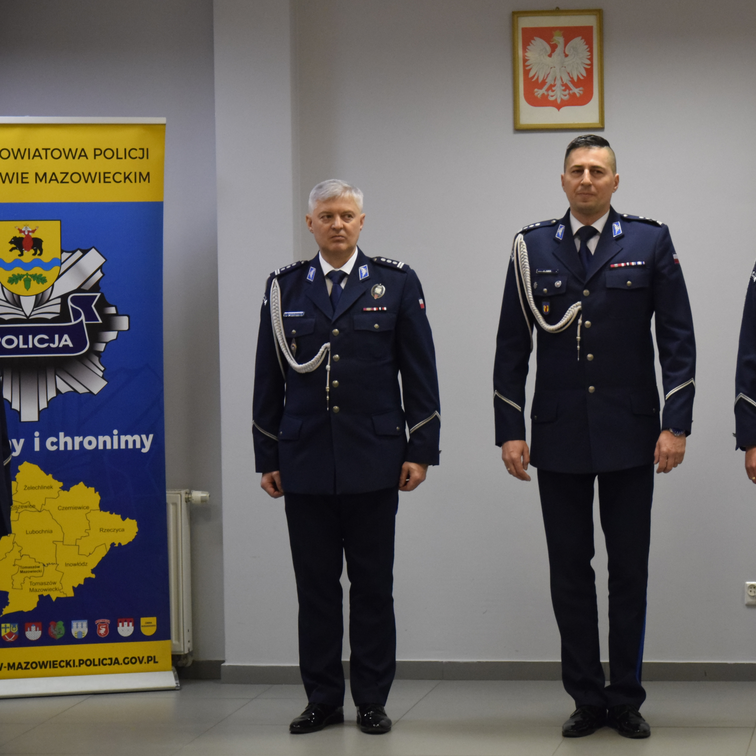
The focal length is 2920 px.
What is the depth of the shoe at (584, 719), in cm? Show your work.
Edges: (563, 723), (605, 723)
True size across the line of sight ≈ 13.8 cm
Size in pixels = 605 - 563 = 42 px
Distance = focal length × true size / size in pixels = 2920 × 13.8 / 42 = 959.4 cm
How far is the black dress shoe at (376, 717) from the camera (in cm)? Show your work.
Edges: (356, 721), (391, 721)
True size across the line of sight ≈ 11.8 cm
Size in pixels = 391 - 356 = 35 px
Distance = focal length × true size / size in pixels = 2920 × 11.8 / 35 = 984.5 cm
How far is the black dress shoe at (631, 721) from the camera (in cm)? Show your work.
Edges: (606, 724), (649, 724)
True size across the line of sight ≈ 13.9 cm
Size in pixels = 649 - 606 = 43 px
Distance = focal length × true size / size in pixels = 2920 × 13.9 / 43 = 943.9 cm
